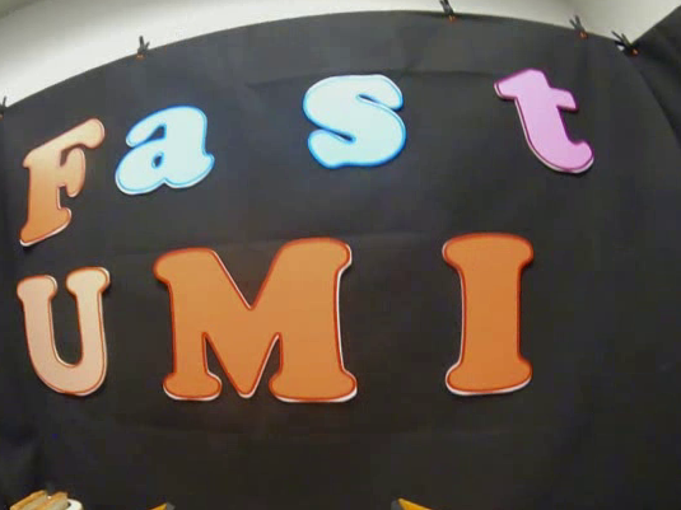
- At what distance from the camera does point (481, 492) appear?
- approx. 58.0cm
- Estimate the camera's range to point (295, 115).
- approx. 76.0cm
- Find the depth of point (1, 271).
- approx. 76.3cm
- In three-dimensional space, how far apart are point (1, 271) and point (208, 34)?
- approx. 82.3cm
